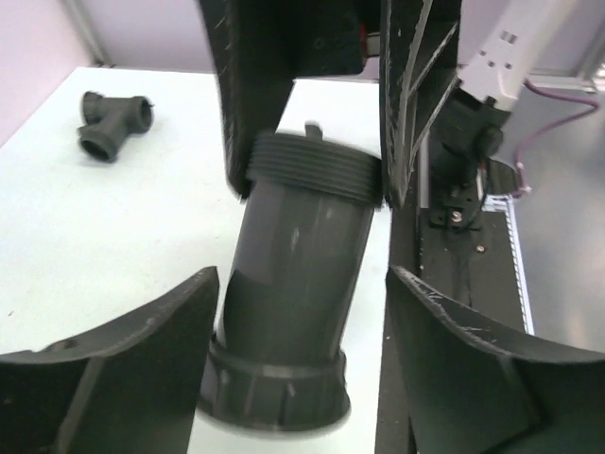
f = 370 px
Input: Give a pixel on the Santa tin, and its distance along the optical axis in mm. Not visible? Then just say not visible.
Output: not visible
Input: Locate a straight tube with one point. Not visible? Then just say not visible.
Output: (298, 246)
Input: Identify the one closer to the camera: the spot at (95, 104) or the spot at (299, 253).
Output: The spot at (299, 253).
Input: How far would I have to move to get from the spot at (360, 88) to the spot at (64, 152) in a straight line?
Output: 554 millimetres.
